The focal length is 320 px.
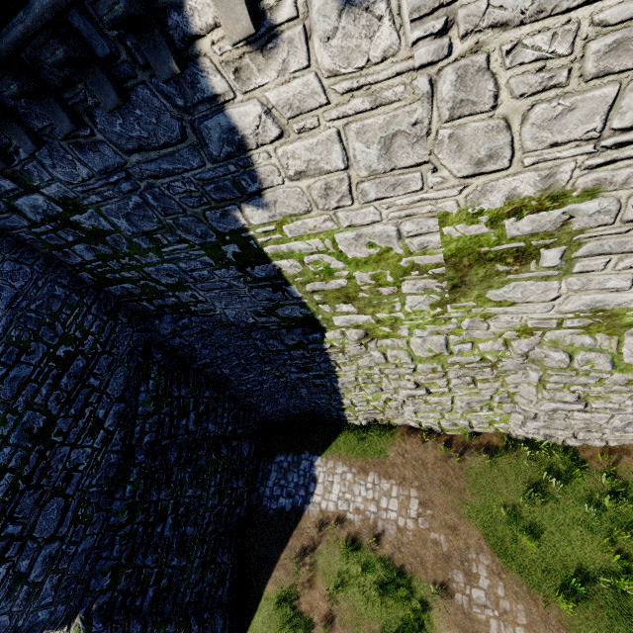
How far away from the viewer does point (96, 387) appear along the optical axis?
894 cm

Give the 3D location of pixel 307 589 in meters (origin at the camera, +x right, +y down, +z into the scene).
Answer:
(-0.32, 9.20, 10.65)

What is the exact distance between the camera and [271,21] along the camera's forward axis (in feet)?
10.2

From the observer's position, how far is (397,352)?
8.55 metres

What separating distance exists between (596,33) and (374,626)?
1377cm

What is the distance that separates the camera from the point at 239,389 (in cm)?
1209

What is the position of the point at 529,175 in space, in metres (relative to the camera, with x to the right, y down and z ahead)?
(2.66, -1.76, 3.96)

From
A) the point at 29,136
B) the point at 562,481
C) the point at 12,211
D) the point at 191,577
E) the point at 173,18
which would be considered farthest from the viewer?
the point at 191,577

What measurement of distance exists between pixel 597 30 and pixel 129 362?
1156 cm

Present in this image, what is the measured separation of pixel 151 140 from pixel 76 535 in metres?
9.91

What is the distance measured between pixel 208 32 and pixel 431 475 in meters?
12.2

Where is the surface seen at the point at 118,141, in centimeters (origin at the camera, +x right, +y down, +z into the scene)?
(-290, -255, 463)

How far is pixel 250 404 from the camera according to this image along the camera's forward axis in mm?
12797

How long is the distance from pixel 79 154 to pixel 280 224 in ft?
10.7

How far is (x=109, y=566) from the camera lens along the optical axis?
876 centimetres

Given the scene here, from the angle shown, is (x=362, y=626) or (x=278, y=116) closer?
(x=278, y=116)

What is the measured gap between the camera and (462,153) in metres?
3.88

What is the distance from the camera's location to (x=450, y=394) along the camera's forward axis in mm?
9477

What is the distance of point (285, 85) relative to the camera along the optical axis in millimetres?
3570

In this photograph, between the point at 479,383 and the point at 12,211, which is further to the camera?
the point at 479,383

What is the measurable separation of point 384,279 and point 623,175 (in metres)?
3.56

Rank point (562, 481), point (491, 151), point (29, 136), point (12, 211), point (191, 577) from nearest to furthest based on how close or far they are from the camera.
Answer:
point (491, 151) → point (29, 136) → point (12, 211) → point (562, 481) → point (191, 577)

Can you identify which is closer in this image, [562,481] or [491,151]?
[491,151]
